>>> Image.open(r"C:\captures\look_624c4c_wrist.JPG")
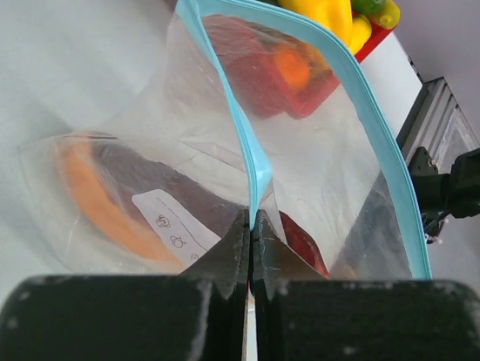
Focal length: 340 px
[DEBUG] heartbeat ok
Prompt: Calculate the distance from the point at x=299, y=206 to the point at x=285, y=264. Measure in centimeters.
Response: 34.7

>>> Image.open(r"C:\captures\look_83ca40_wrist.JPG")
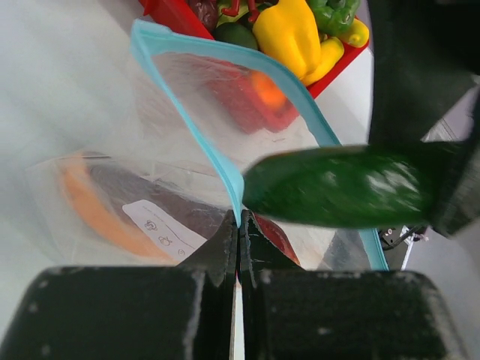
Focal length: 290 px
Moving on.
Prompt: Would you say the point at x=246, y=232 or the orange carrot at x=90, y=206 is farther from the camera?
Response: orange carrot at x=90, y=206

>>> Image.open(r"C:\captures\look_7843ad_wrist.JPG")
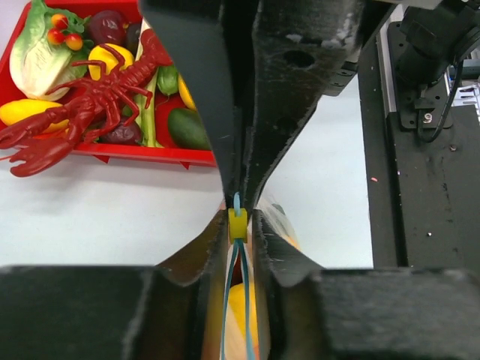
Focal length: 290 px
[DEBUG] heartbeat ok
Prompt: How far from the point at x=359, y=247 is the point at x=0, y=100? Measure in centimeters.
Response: 63.1

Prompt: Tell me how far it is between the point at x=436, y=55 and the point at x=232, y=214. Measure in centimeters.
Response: 37.9

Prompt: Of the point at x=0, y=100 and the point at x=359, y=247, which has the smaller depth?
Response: point at x=359, y=247

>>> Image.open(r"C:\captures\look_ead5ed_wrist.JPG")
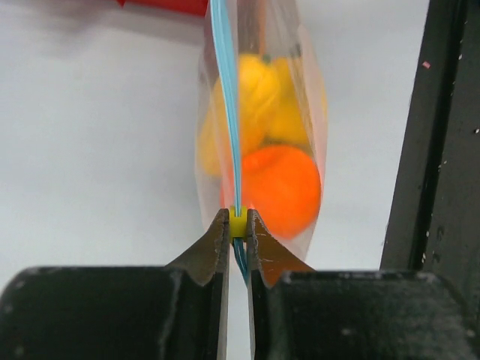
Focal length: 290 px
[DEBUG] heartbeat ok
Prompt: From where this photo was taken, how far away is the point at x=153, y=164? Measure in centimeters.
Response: 39.7

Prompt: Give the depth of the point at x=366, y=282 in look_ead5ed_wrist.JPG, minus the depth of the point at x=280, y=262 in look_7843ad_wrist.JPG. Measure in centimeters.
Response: -5.0

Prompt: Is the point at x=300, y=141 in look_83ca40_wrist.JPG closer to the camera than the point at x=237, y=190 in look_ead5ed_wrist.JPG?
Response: No.

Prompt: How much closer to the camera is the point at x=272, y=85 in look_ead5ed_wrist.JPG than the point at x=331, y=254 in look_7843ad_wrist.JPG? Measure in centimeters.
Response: 19.2

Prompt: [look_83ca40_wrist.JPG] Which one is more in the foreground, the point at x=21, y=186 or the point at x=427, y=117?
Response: point at x=427, y=117

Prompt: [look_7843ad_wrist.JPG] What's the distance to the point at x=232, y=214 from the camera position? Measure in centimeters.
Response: 14.0

